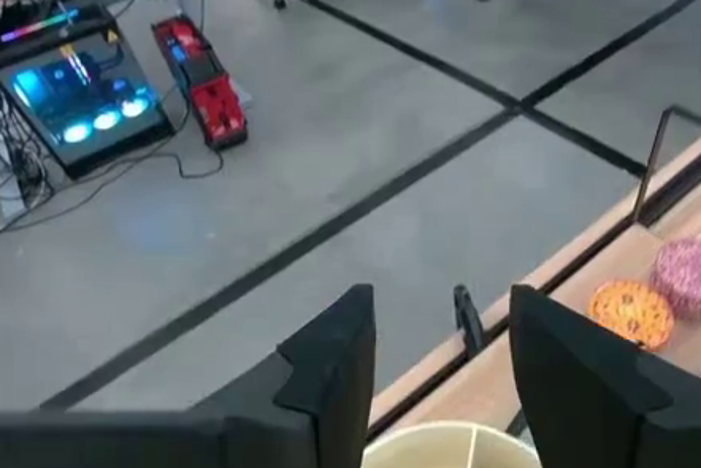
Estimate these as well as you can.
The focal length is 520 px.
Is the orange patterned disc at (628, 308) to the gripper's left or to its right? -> I'd say right.
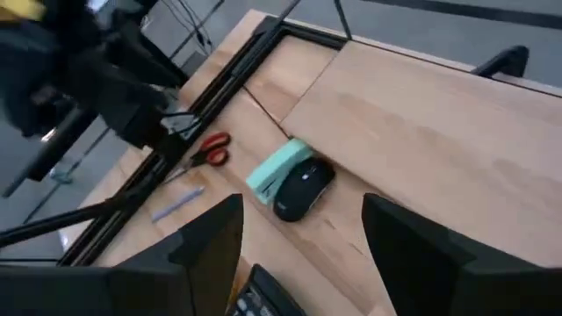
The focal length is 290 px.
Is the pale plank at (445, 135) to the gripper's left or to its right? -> I'd say right.
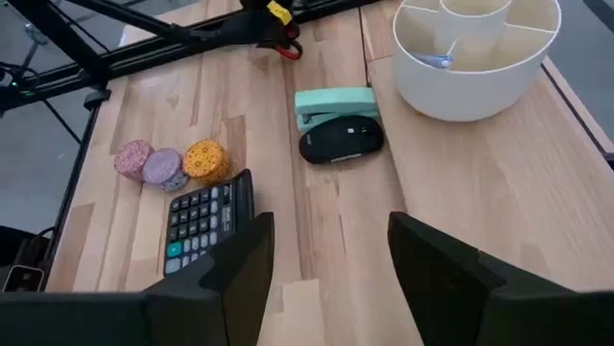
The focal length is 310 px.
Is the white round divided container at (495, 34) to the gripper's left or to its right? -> I'd say right.
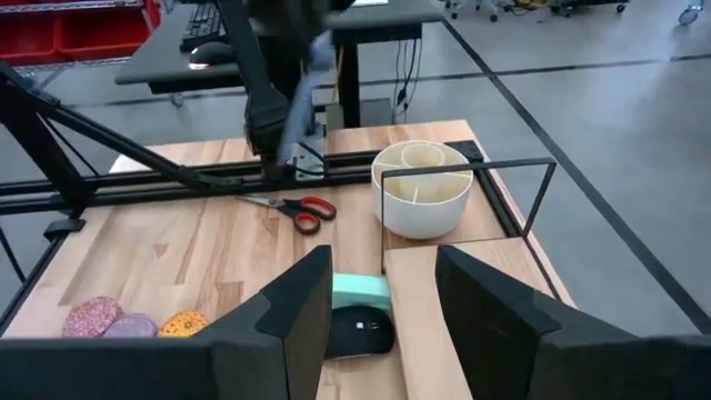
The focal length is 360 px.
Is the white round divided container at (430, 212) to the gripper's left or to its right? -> I'd say right.
